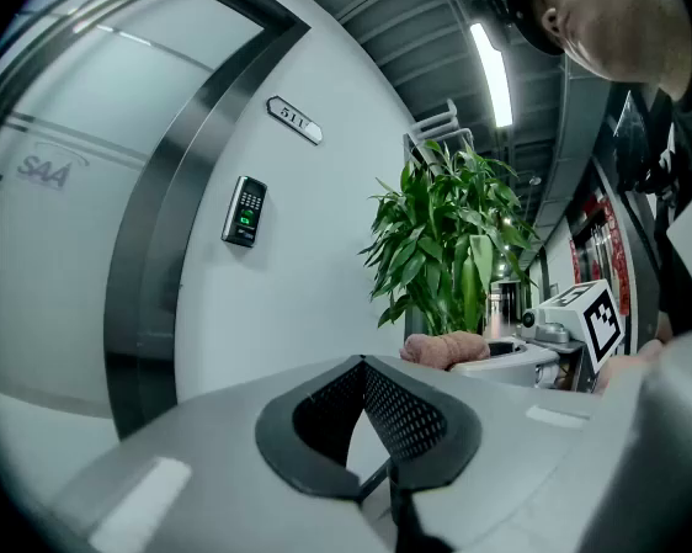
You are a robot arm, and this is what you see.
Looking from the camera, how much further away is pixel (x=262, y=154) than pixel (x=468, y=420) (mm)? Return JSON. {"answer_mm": 467}
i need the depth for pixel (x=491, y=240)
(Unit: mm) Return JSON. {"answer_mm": 384}
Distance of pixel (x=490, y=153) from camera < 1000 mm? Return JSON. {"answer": false}
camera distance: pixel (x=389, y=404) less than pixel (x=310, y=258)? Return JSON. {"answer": true}
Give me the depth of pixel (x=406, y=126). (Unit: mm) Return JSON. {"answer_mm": 1565}
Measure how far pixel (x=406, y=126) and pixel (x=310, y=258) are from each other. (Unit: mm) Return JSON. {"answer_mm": 1948}
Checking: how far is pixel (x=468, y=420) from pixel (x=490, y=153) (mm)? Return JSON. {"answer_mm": 3716}
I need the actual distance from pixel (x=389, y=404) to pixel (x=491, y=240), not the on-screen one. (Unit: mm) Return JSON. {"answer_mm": 488}
